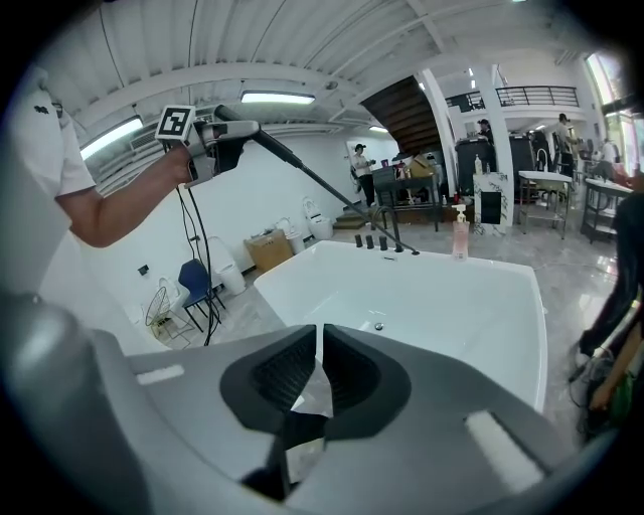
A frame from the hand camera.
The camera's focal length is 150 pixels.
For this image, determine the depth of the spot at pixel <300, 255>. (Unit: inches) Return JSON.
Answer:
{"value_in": 51.7}
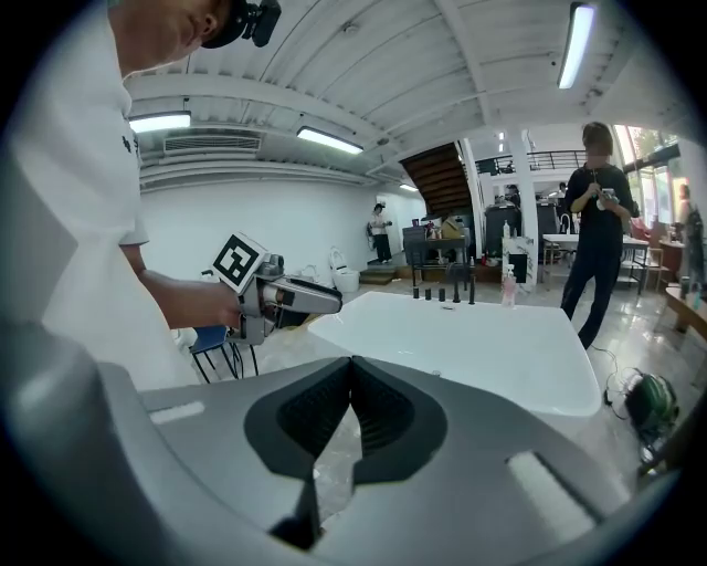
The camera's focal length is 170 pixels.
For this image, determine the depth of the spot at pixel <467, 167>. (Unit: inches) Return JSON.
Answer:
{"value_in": 94.7}
